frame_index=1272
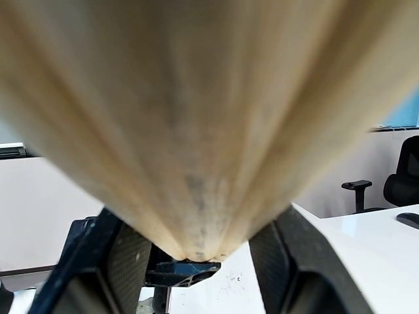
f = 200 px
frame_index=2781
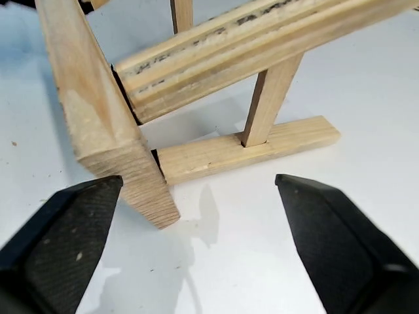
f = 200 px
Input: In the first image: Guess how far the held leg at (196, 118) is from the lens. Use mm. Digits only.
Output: 43
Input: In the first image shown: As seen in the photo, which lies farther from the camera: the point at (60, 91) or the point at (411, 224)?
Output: point at (411, 224)
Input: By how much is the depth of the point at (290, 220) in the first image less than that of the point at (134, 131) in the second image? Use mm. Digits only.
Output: 25
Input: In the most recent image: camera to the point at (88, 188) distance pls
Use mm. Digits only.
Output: 74
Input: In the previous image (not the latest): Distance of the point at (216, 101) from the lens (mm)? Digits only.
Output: 42
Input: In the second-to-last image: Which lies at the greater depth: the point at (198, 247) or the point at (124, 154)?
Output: point at (198, 247)
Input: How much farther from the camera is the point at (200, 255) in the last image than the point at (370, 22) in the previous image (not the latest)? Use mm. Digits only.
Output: 148
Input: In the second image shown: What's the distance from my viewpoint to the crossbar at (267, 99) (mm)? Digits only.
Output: 161
